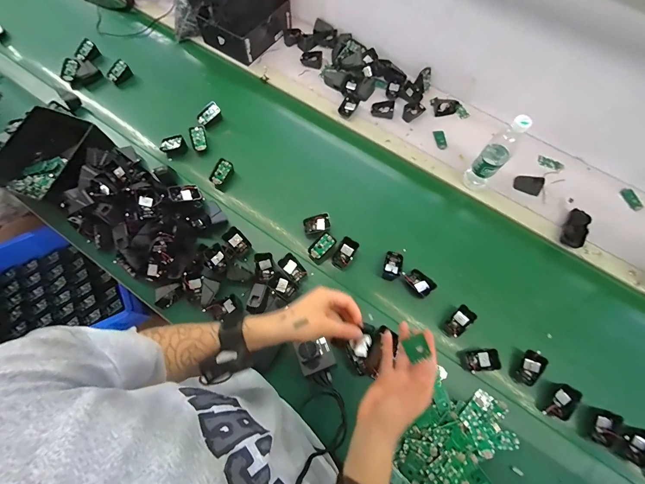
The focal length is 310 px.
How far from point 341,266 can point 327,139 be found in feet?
1.486

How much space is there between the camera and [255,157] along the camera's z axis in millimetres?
993

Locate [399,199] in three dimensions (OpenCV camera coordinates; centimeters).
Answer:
(24.9, -13.9, 100.2)

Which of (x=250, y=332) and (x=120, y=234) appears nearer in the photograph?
(x=250, y=332)

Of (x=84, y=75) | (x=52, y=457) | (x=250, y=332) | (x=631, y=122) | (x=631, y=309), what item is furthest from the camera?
(x=84, y=75)

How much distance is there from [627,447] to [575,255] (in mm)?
411

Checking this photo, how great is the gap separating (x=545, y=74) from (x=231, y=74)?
0.927 meters

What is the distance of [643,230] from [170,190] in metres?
1.214

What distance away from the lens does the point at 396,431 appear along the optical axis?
379mm

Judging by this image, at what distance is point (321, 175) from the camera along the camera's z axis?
3.409 ft

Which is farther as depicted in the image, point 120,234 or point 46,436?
point 120,234

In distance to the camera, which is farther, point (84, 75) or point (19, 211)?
point (19, 211)

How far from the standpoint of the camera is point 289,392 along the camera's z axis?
652mm

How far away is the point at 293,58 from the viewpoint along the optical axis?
1007 mm

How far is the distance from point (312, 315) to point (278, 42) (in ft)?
3.270

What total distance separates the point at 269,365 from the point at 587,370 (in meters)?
0.683

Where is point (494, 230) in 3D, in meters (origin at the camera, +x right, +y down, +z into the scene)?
(0.474, -0.030, 0.854)

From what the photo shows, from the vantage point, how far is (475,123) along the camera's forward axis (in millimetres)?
949

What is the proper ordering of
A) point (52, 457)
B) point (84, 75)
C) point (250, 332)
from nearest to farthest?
point (52, 457) < point (250, 332) < point (84, 75)

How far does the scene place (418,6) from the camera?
0.831 meters

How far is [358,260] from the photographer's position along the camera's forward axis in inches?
41.63

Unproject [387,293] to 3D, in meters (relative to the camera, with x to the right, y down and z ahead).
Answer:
(0.158, 0.125, 0.759)

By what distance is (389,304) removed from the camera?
29.59 inches
